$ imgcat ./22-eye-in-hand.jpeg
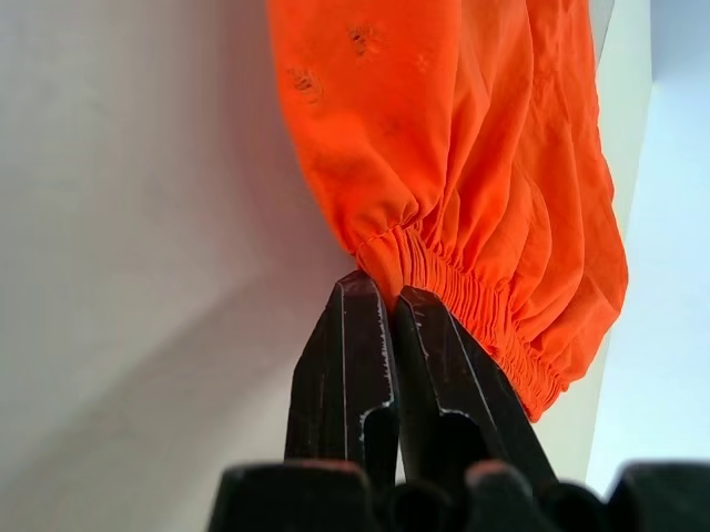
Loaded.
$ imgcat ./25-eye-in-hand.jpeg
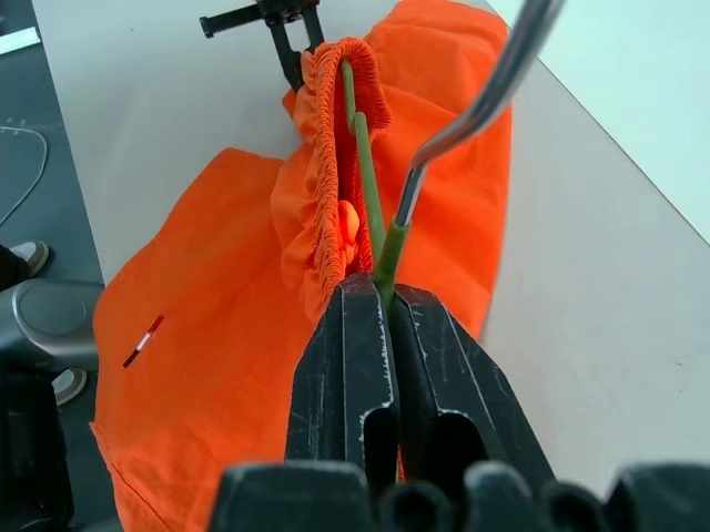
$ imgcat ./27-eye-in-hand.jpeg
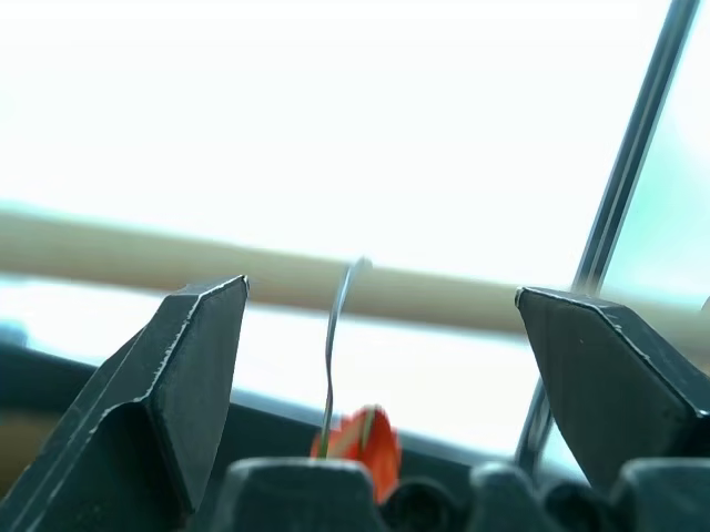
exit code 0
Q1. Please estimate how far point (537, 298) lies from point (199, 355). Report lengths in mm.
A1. 73

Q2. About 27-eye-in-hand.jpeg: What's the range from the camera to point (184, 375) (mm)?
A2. 65

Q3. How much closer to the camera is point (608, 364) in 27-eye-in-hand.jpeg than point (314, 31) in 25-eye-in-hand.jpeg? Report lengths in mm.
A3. 206

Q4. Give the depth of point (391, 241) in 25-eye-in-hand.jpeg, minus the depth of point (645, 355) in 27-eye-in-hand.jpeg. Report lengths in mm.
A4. 22

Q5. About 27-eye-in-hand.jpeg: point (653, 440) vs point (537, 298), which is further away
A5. point (537, 298)

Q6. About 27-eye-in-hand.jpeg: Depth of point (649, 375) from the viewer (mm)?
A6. 64

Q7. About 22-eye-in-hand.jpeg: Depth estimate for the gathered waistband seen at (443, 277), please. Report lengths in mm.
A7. 119

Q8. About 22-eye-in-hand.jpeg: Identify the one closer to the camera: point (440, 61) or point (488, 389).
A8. point (488, 389)

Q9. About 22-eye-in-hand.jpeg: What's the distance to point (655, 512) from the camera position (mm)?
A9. 43

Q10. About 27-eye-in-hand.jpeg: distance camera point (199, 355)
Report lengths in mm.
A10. 71

